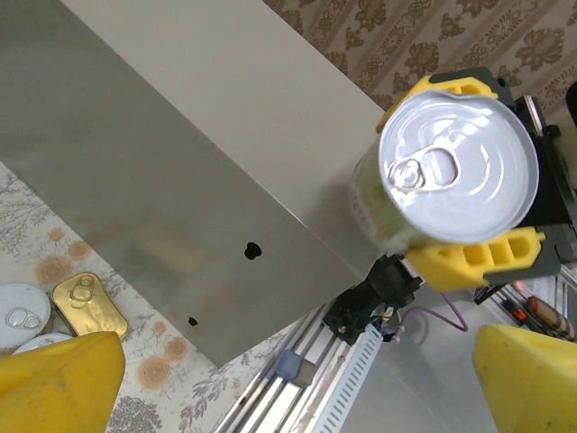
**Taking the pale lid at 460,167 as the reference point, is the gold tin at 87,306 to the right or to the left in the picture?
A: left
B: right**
A

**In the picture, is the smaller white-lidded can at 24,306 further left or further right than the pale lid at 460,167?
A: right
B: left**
B

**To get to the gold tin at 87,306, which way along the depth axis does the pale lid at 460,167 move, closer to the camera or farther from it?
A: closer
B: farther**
B

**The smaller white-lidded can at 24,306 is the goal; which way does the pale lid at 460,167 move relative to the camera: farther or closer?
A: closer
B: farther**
B

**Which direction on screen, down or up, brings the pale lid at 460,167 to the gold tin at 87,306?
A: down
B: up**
A

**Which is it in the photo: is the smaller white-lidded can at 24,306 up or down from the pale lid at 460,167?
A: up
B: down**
B

